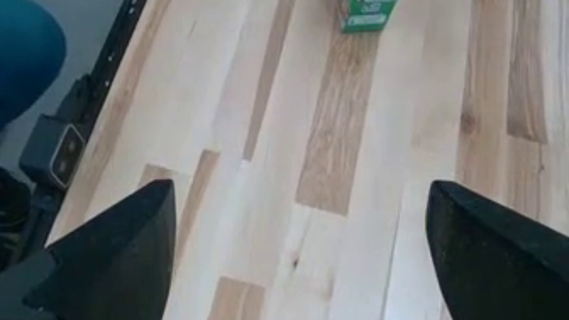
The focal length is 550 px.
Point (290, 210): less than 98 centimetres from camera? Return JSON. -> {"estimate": true}
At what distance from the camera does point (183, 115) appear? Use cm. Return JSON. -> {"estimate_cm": 49.3}
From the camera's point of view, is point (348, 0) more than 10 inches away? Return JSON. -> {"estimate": true}
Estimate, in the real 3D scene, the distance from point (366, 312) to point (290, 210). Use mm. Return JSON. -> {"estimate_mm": 101}
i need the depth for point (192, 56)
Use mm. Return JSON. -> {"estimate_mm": 515}
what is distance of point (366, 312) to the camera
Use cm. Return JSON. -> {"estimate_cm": 45.1}
